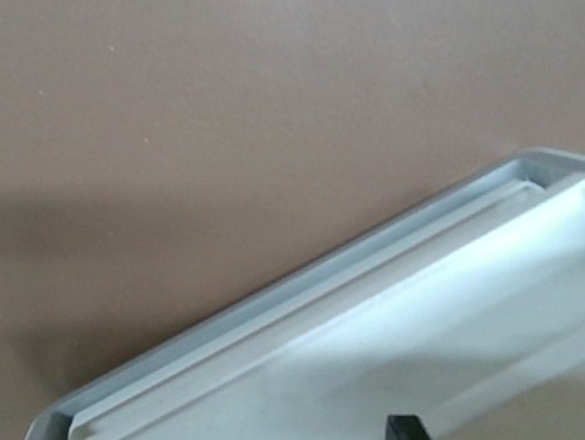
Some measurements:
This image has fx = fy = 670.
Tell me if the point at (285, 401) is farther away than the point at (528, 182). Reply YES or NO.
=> NO
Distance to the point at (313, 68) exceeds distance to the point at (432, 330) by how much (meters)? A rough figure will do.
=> 0.06 meters
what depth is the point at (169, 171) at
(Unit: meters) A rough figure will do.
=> 0.32 meters
